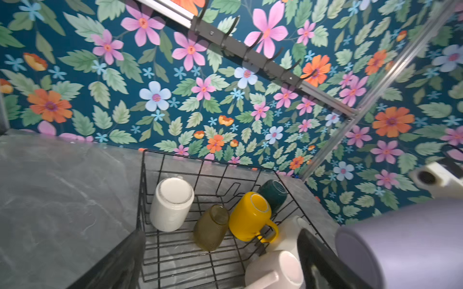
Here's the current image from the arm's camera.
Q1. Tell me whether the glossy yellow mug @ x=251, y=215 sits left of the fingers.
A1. No

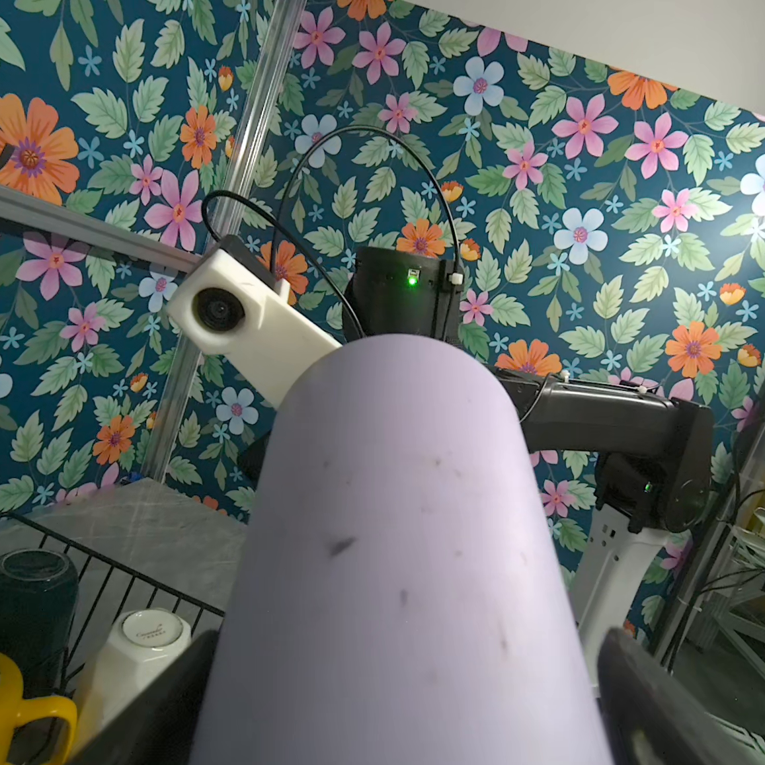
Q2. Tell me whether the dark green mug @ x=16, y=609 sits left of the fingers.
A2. Yes

